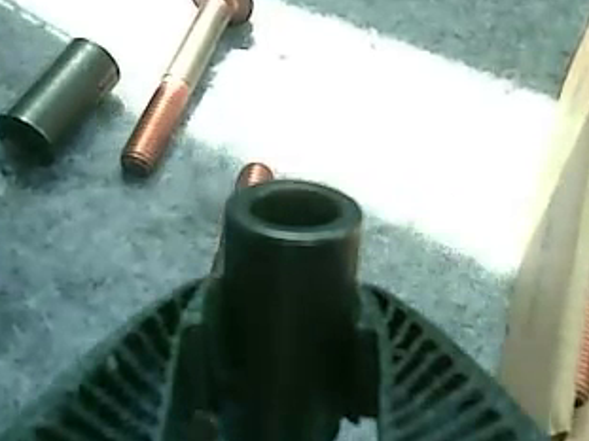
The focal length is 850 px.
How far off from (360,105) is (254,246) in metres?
0.149

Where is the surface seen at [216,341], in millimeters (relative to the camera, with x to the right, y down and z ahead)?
(-11, 16, 120)

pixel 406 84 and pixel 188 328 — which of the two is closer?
pixel 188 328

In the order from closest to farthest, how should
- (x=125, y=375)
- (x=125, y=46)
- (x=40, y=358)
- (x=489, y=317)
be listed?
(x=125, y=375) < (x=40, y=358) < (x=489, y=317) < (x=125, y=46)

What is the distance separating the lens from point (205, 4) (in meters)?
0.253

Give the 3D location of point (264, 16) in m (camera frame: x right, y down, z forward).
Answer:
(-0.010, -0.065, 0.269)

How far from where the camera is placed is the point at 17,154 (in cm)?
22.7

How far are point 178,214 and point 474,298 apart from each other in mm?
79

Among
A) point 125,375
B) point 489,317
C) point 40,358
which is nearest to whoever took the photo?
point 125,375

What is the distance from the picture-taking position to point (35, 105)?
0.717 feet

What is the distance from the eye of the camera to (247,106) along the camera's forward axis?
24.6cm

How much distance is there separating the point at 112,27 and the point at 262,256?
0.168 m

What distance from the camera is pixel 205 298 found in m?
0.121

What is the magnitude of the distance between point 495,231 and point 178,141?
9.0cm

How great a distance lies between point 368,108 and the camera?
9.91 inches

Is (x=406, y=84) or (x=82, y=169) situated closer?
(x=82, y=169)

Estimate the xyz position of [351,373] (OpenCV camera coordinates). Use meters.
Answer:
(0.008, 0.021, 0.120)

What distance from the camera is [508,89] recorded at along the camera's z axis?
26.4 cm

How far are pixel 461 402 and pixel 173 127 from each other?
0.496ft

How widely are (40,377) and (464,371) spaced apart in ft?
0.390

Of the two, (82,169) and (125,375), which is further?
(82,169)

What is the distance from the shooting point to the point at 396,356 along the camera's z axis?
11.0 cm

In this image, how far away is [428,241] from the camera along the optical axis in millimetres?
227
